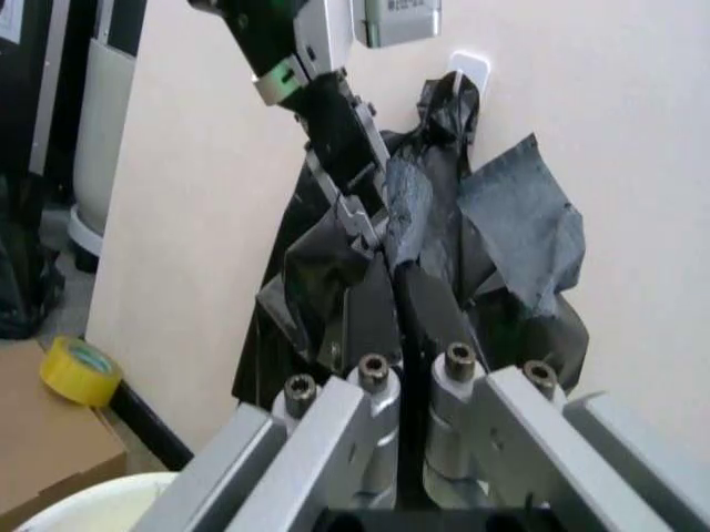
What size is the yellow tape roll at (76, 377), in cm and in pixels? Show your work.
Physical size ≈ 10.6 cm
Edge pixels: (66, 398), (94, 346)
Size in the image = sqrt((94 - 66)^2 + (398 - 346)^2) = 59 px
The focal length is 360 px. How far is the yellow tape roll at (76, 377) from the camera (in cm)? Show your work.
Distance = focal length * physical size / size in the image = 360 * 10.6 / 59 = 64.7 cm
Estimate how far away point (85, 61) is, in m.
1.097
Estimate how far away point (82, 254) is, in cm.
106.8
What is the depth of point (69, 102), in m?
1.089
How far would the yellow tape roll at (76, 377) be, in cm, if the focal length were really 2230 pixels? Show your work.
Distance = focal length * physical size / size in the image = 2230 * 10.6 / 59 = 400.6 cm
